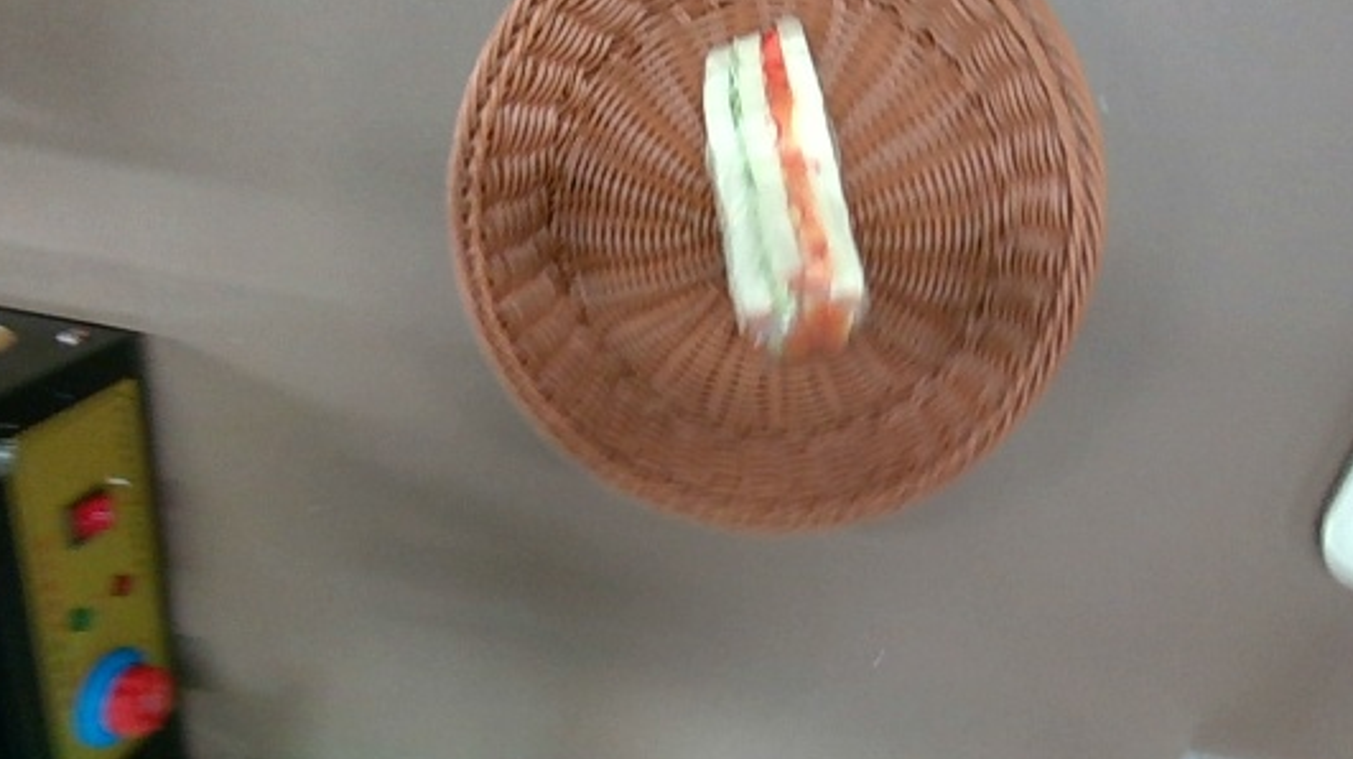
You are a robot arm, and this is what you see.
The breadth of the sandwich is about 50 mm.
The range from the camera to the basket is 500 mm.
